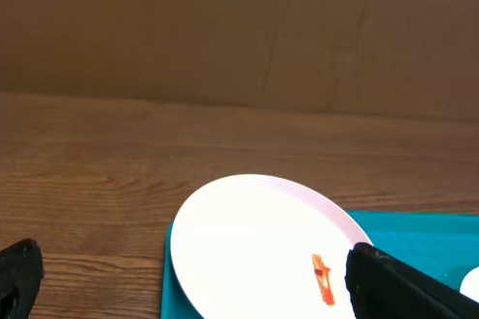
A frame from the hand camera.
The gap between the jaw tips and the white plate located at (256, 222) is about 242 millimeters.
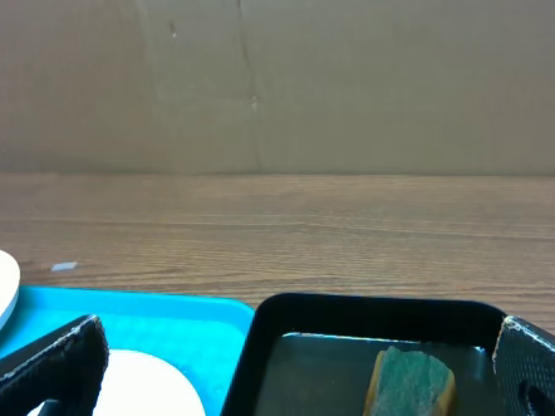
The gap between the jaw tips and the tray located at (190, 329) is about 287 millimeters.
